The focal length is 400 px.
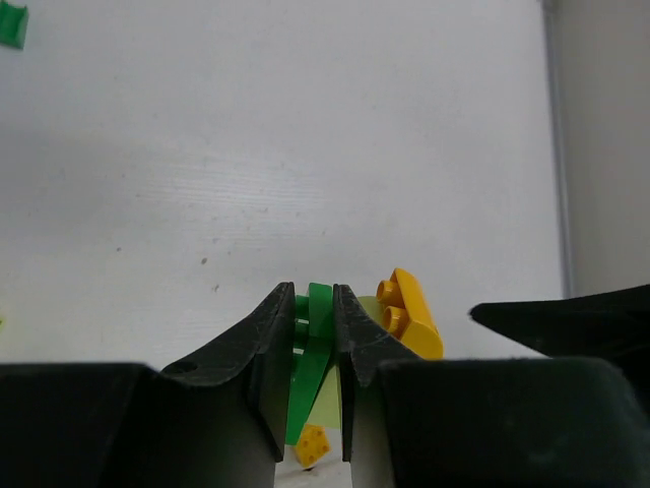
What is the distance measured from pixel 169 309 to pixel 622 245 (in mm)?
688

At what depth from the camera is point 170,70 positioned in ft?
1.18

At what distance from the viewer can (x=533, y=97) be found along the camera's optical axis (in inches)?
25.53

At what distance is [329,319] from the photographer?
0.434ft

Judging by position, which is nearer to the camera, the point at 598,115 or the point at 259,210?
the point at 259,210

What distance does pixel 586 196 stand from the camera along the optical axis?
689 millimetres

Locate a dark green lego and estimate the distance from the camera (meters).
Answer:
(318, 308), 0.135 meters

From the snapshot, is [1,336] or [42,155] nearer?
[1,336]

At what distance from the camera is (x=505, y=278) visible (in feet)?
1.88

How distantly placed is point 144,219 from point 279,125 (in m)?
0.17

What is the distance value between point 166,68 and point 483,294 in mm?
467

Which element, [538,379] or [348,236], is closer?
[538,379]

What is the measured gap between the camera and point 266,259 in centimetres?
39.2

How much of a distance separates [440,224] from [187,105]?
12.98 inches

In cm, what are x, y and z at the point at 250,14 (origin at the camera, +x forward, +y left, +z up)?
(40.4, 8.0, 24.1)

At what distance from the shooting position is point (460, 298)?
522mm

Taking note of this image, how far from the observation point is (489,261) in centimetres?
55.7

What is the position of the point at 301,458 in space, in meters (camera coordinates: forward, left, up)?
(0.374, 0.025, -0.197)
